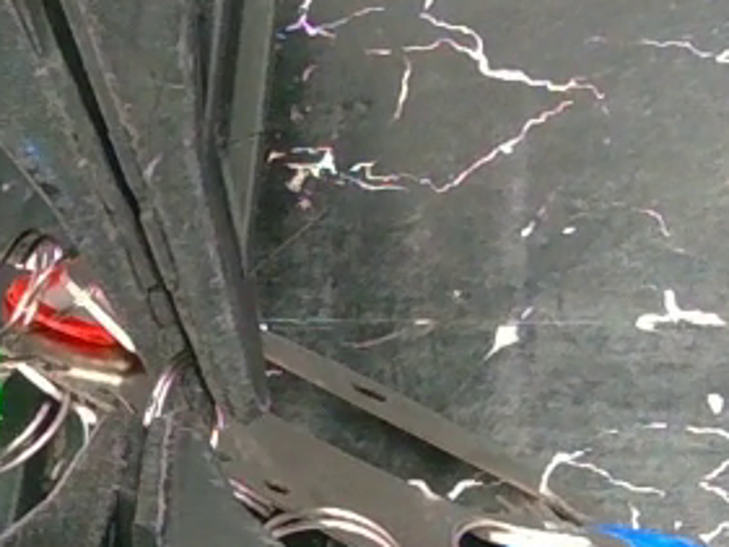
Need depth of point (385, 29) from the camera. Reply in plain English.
About 28.2 cm.

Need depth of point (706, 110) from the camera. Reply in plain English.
About 25.9 cm.

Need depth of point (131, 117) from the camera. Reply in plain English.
About 13.8 cm.

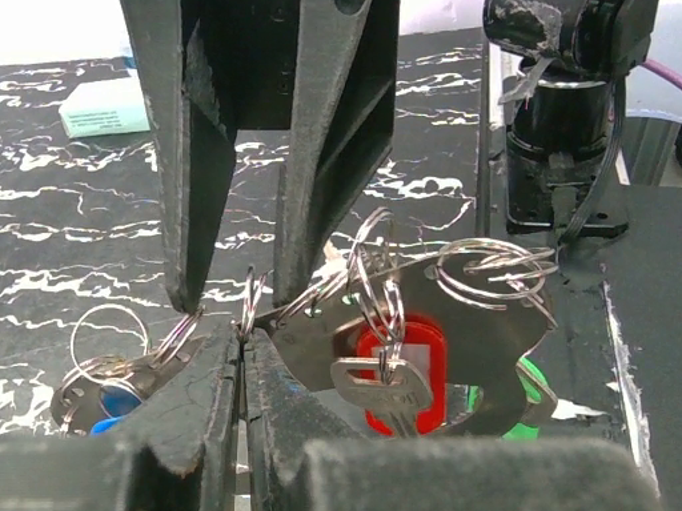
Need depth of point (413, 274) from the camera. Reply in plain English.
About 13.9 cm.

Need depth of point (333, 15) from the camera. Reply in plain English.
About 13.6 cm.

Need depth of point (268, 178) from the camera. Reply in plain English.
About 47.0 cm.

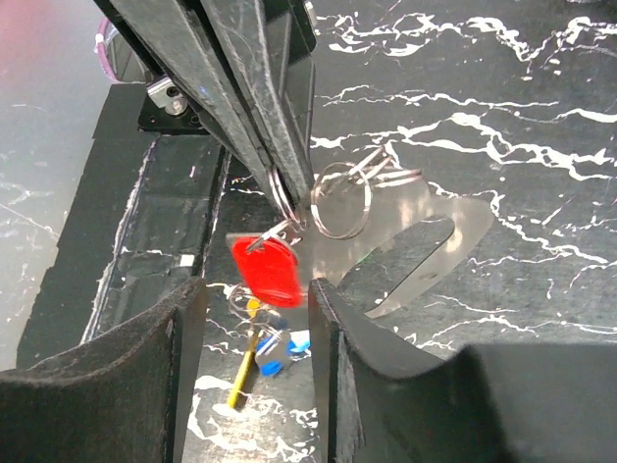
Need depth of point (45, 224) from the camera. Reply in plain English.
About 33.5 cm.

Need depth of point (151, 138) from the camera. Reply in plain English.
About 36.2 cm.

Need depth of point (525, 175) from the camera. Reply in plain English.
About 31.6 cm.

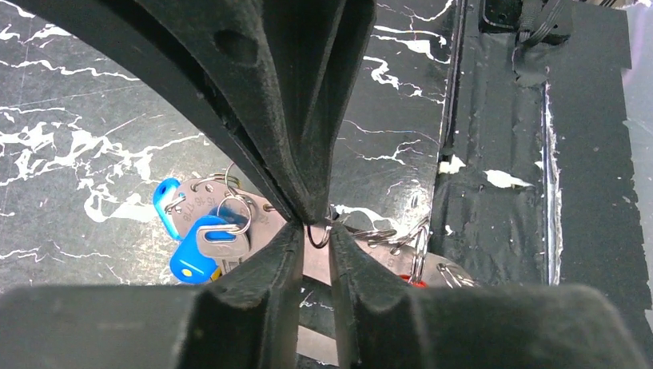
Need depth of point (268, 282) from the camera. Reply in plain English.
About 7.9 cm.

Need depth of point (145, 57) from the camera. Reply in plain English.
About 7.2 cm.

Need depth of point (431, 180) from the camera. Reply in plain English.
About 22.6 cm.

